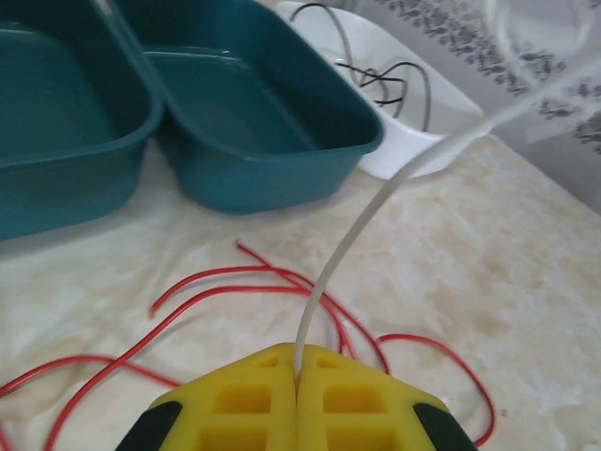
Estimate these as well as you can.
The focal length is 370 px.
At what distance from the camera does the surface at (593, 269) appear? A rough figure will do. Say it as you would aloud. Thirty-eight centimetres.
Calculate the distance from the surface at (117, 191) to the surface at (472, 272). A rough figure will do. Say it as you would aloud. Twenty-eight centimetres.
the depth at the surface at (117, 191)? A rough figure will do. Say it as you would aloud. Twenty-one centimetres.
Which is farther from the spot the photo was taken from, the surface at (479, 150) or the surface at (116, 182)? The surface at (479, 150).
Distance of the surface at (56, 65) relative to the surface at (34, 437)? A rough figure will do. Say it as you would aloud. Twenty-seven centimetres.
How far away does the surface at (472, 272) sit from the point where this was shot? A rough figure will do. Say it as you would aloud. Thirty-one centimetres.
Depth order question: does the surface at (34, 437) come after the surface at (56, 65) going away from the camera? No.
